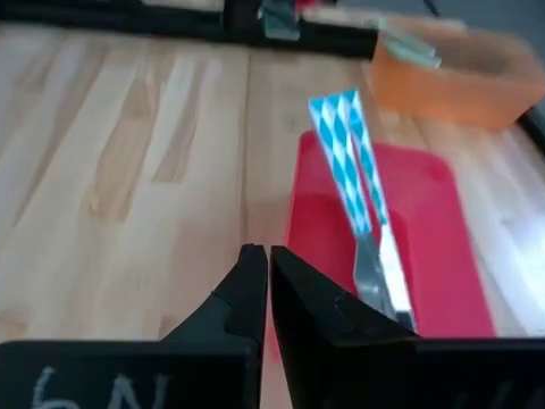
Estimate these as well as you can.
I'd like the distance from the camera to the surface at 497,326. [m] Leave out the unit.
0.30
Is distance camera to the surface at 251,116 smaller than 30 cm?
No
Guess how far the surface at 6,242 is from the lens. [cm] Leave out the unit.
27
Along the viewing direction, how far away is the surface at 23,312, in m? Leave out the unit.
0.24
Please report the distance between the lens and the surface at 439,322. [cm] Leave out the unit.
26
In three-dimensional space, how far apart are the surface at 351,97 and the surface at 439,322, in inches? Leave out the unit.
7
